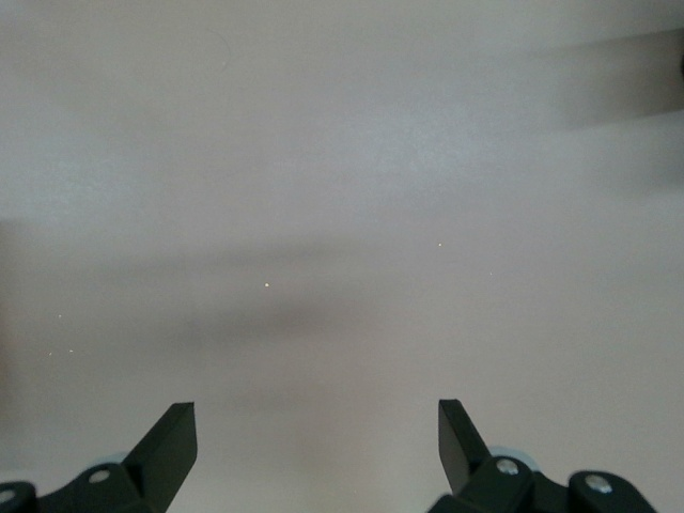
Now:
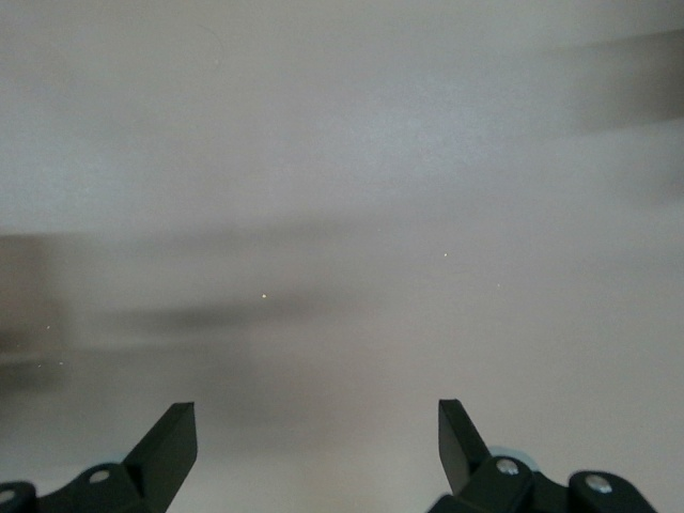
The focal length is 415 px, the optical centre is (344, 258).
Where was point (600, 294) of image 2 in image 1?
[588, 282]
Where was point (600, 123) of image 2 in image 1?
[583, 119]
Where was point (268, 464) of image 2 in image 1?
[270, 451]
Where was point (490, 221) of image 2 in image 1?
[481, 212]
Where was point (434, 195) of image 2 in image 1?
[428, 187]
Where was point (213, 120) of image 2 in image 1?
[219, 117]
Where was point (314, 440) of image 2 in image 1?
[315, 427]
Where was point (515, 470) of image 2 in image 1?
on the gripper
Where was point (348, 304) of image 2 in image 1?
[347, 292]
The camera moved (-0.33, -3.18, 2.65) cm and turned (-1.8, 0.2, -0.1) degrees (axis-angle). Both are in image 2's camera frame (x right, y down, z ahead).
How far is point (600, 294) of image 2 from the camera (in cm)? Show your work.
In image 1: (588, 282)
Lens distortion: small
With the camera's turn undone = (588, 282) rotated by (1.8, -0.2, 0.1) degrees = (586, 269)
Parallax in y = 269 - 294 = -25 px
Pixels from centre = 269 - 258 = 11 px
Depth = (focal length * move down - pixels from centre * move ahead) / parallax = (415 * (-3.18) - 11 * 2.65) / (-25) = (-1319.7 - 29.15) / (-25) = -1348.85 / (-25) = 54.0 cm
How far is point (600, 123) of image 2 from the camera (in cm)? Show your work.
In image 1: (583, 119)
Lens distortion: small
With the camera's turn undone = (583, 119) rotated by (1.8, -0.2, 0.1) degrees = (584, 105)
Parallax in y = 105 - 123 = -18 px
Pixels from centre = 105 - 258 = -153 px
Depth = (focal length * move down - pixels from centre * move ahead) / parallax = (415 * (-3.18) - (-153) * 2.65) / (-18) = (-1319.7 - (-405.45)) / (-18) = -914.25 / (-18) = 50.8 cm
